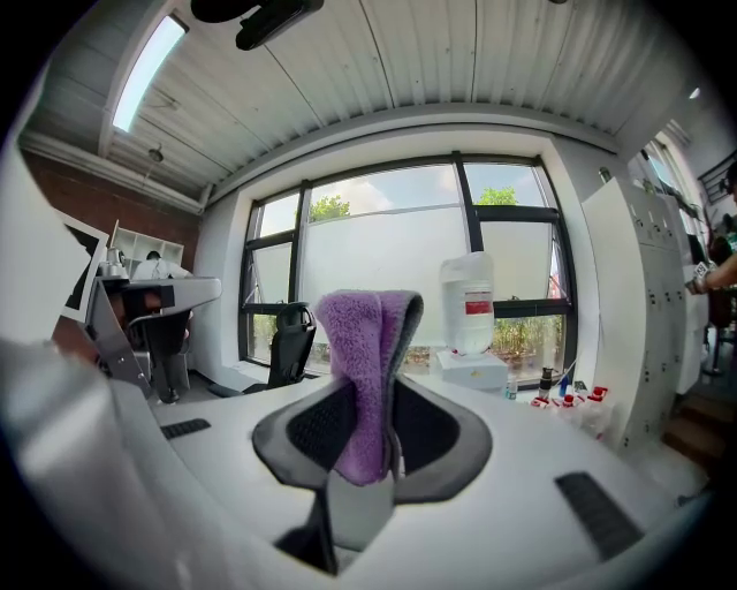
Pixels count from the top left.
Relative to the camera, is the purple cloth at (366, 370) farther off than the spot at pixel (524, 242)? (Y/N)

N.

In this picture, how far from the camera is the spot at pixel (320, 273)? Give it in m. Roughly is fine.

About 1.73 m.

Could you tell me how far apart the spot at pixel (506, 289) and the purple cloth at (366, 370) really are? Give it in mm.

I'd say 1546 mm.

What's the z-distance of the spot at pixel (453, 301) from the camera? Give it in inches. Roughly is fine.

29 in.

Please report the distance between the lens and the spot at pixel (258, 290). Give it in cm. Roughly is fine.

Depth: 205 cm.

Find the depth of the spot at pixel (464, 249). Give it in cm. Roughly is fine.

I'd estimate 132 cm.

